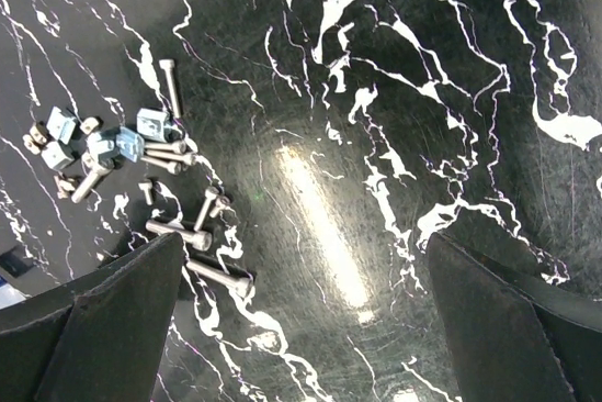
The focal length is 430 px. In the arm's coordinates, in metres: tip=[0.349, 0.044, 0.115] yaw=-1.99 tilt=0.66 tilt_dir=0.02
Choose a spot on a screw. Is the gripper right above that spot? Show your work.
Screw: at (166, 64)
Spot straight below the gripper: (363, 172)
Gap right in the image ~ -0.118 m
Gap up in the image ~ 0.060 m
Image right, in the arm's axes = (cos(yaw), sin(yaw)) = (cos(-1.99), sin(-1.99)) = (-0.407, -0.913)
Image up, in the arm's axes = (-sin(yaw), cos(yaw)) = (0.913, -0.407)
Move = gap right * image right + gap up * image up = -0.118 * (-0.407, -0.913) + 0.060 * (0.913, -0.407) = (0.103, 0.083) m
New position = tip + move = (0.349, 0.044) + (0.103, 0.083) = (0.452, 0.127) m
Distance to move = sqrt(0.103**2 + 0.083**2) = 0.132 m
Lined up (within 0.02 m)? 0.132 >= 0.02, so no
